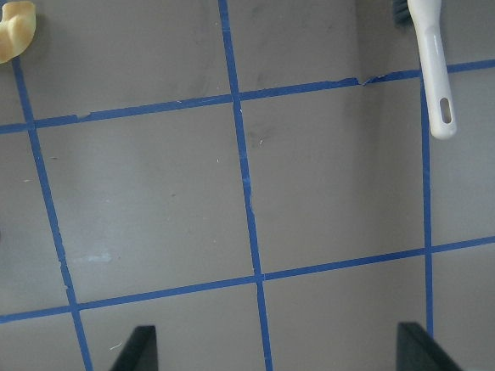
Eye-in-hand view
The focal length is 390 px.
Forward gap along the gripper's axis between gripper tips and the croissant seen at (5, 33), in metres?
Roughly 0.274 metres ahead of the tips.
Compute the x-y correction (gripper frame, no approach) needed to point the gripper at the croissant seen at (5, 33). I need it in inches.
Go 10.6 inches left and 7.8 inches up.
